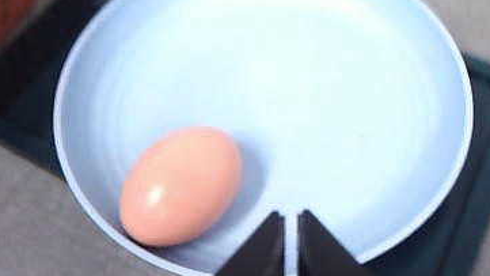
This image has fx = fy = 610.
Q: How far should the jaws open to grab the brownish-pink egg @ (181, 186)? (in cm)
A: roughly 5.9cm
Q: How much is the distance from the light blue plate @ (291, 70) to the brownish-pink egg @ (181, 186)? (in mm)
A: roughly 105mm
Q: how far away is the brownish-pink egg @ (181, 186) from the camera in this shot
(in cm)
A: roughly 25.1cm
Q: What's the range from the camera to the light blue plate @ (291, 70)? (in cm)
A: roughly 33.2cm
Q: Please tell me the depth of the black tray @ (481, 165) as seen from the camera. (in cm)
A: roughly 29.9cm
